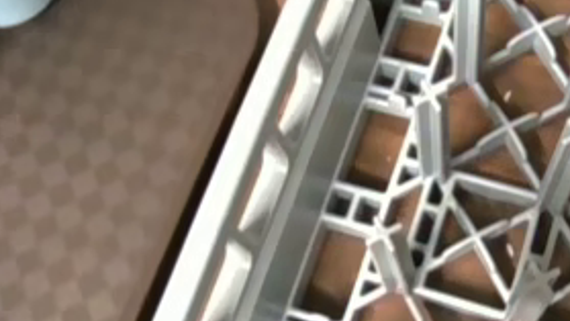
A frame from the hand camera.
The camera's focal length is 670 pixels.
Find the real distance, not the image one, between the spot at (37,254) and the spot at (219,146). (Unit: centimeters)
10.1

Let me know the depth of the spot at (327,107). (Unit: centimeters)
28.1

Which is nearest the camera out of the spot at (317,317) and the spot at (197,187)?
spot at (317,317)

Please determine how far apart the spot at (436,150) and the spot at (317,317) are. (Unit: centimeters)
8.8

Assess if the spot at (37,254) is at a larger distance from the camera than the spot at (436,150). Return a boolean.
true

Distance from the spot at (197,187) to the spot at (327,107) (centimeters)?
8.9

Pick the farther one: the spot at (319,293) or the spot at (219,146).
spot at (219,146)

